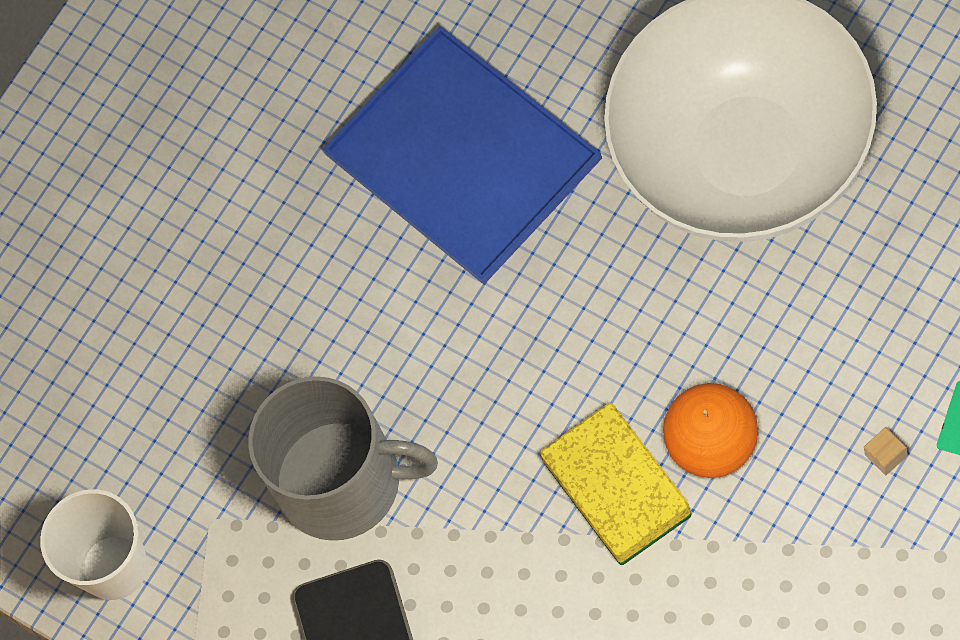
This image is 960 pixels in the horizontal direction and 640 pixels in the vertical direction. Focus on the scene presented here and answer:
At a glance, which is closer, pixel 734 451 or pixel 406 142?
pixel 734 451

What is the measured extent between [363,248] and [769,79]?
0.328 metres

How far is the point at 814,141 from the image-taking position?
2.759m

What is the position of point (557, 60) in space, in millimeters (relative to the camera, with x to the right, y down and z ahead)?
(59, -196, 2820)

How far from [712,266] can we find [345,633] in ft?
1.252

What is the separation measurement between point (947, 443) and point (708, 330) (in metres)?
0.195

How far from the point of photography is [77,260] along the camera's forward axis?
9.257 feet

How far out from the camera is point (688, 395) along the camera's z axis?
265.2cm

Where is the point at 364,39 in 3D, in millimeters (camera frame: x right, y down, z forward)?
(-88, -214, 2850)

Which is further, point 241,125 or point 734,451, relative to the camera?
point 241,125

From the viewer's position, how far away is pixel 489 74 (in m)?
2.821

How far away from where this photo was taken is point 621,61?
8.976 ft

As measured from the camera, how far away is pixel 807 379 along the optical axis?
8.863ft

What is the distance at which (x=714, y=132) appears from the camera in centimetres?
277.6

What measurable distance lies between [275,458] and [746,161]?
0.412 m

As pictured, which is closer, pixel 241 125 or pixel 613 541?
pixel 613 541

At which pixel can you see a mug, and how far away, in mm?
[329, 458], 2730 mm

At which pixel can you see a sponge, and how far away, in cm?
(616, 483), 266.6 cm

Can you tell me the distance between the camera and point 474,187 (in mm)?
2790
